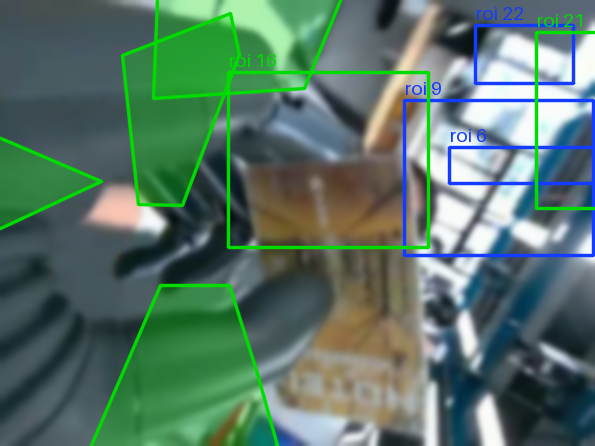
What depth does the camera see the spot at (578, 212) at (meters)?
About 2.78 meters

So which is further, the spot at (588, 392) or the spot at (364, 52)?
The spot at (364, 52)

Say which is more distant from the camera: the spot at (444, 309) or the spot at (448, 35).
The spot at (448, 35)

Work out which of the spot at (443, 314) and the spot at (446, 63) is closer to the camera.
The spot at (443, 314)

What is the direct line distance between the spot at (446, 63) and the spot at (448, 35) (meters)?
About 0.15 meters

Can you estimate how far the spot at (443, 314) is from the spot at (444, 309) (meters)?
About 0.02 meters

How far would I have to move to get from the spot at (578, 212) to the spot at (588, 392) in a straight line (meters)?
About 1.75 meters

